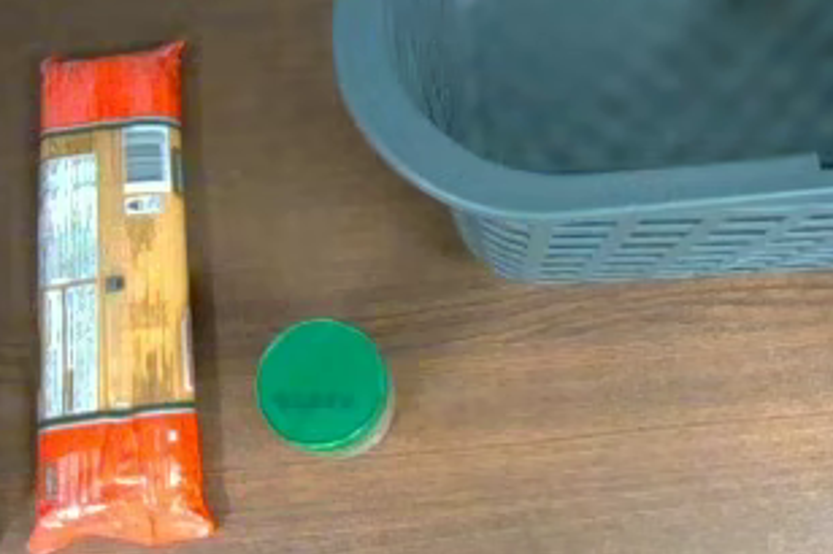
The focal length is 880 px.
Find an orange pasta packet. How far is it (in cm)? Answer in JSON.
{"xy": [117, 422], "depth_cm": 48.7}
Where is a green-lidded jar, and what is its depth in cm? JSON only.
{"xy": [323, 385], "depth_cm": 44.5}
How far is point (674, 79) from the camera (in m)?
0.571
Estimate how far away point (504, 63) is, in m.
0.570
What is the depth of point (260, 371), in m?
0.446
